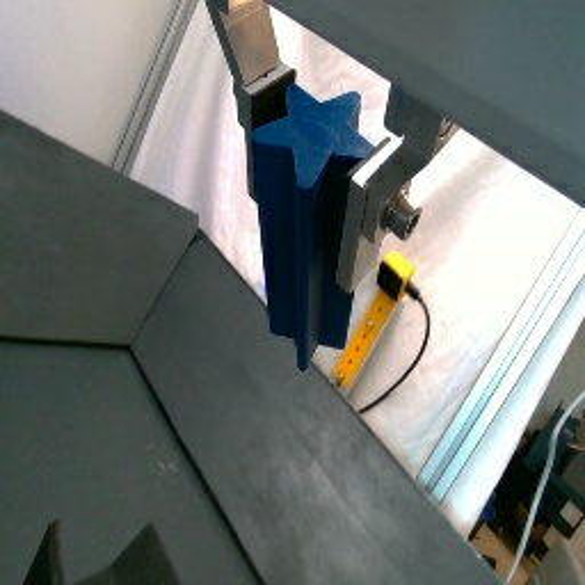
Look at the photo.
Could you figure out which of the spot at (151,501) and the spot at (332,481) is farther away? -> the spot at (332,481)
Can you tell how far the spot at (337,494) is from the camera? Round it. Say it as you would aloud. -> forty-five centimetres
Judge whether the spot at (65,218) lies more than 30 centimetres away from the camera. (yes/no) -> yes
Let me know the depth of the spot at (106,430). Round it. Say it as you would aloud. -> forty-two centimetres
Can you estimate how far the spot at (309,371) is from the spot at (65,218)? Round it. Say it as you would aloud. -> thirty-eight centimetres
Judge whether the spot at (510,215) lies more than 84 centimetres away from the camera. (yes/no) -> no
Say how far the spot at (332,481) is from the spot at (510,215). Round it. Say it as you would aloud. -> forty centimetres
